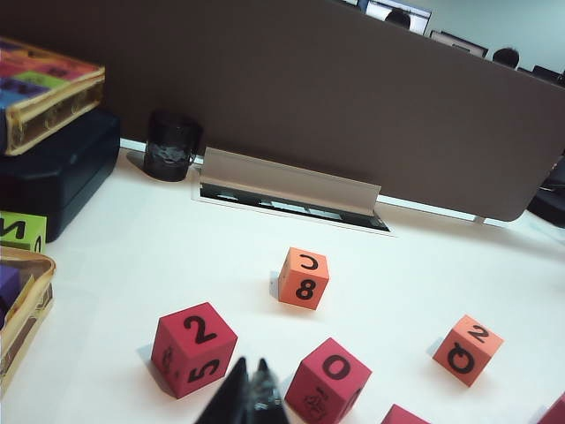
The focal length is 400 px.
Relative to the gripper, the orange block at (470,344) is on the right.
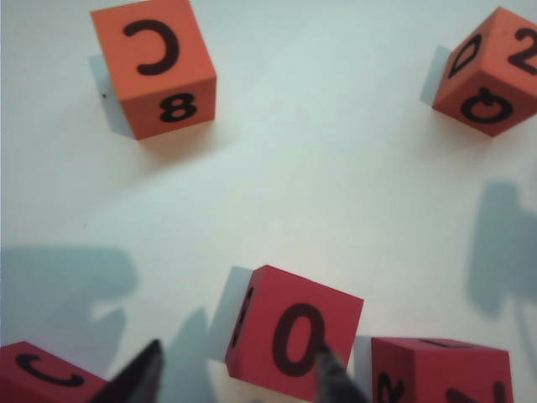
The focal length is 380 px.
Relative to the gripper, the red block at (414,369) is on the right.
